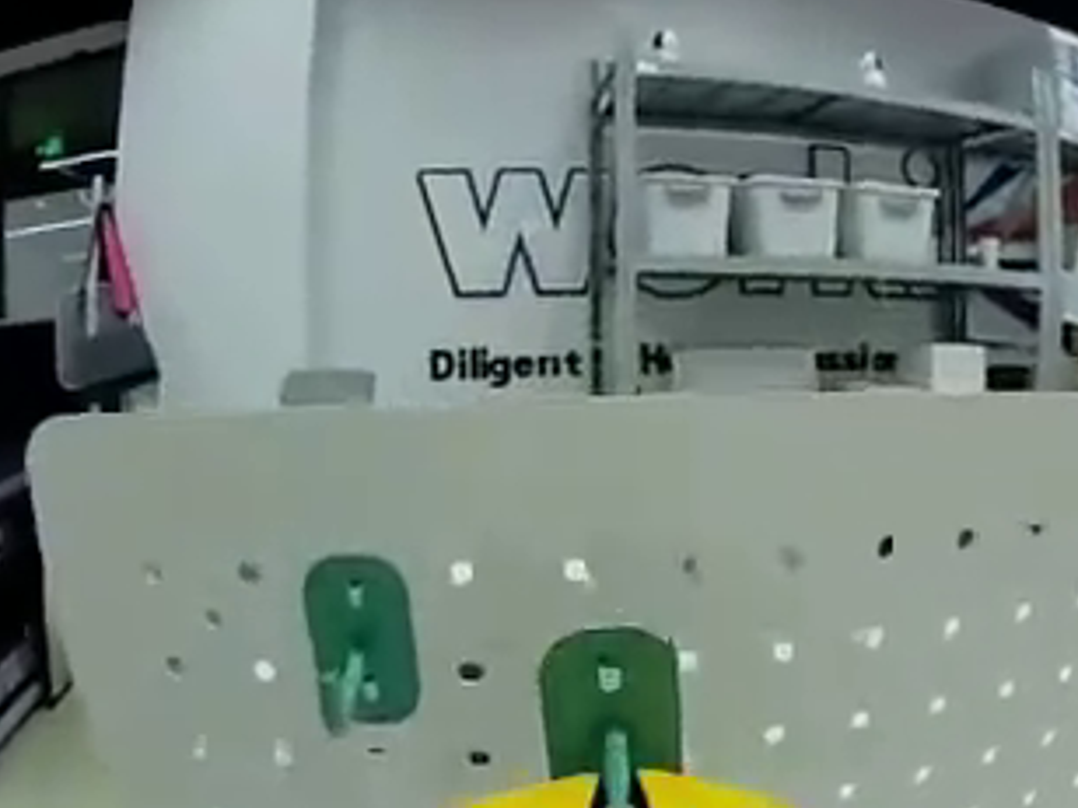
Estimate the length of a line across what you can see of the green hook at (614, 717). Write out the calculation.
Physical span ~ 2.3 cm
Endpoints: (546, 724), (675, 711)
Span in pixels = sqrt((675 - 546)**2 + (724 - 711)**2) = 130 px
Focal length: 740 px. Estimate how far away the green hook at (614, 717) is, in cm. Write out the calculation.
Distance from the camera = focal length * physical span / span in pixels = 740 * 2.3 / 130 = 13.1 cm
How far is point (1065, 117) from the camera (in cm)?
218.9
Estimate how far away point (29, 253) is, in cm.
256.5
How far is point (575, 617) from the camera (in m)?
0.169
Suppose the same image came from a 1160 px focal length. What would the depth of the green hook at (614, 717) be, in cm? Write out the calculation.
Distance from the camera = focal length * physical span / span in pixels = 1160 * 2.3 / 130 = 20.5 cm
